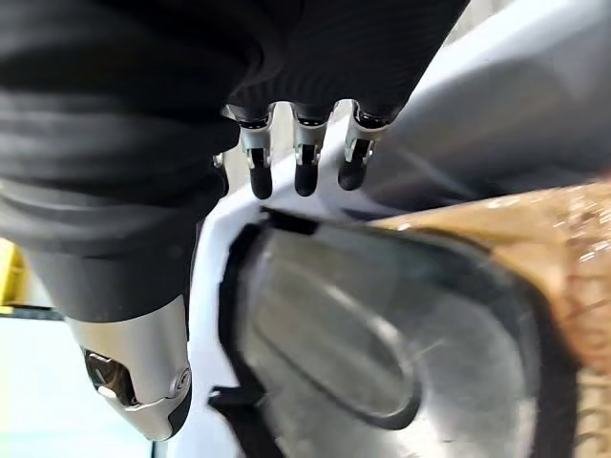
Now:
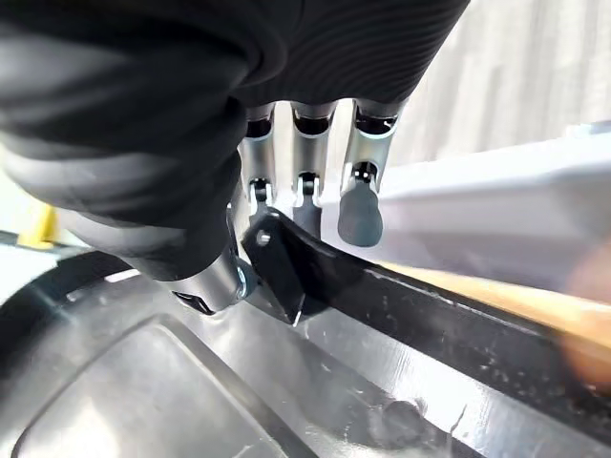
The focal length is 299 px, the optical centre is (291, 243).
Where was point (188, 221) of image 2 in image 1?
on the gripper
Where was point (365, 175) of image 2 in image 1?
moved
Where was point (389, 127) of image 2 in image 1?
on the gripper
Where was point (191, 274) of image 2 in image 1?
on the gripper
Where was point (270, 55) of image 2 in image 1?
on the gripper
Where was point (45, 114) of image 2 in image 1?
on the gripper
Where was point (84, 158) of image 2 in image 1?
on the gripper
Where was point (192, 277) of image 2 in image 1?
on the gripper
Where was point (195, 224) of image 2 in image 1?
on the gripper
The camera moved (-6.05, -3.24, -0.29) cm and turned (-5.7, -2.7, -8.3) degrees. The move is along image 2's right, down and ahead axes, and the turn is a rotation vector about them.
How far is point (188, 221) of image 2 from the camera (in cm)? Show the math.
Match in image 1: it moves with the camera, so can't triangulate
Depth by eye ~ 6.9 cm
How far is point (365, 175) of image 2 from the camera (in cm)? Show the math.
Match in image 1: it moved, so can't triangulate
Depth by eye ~ 14.4 cm
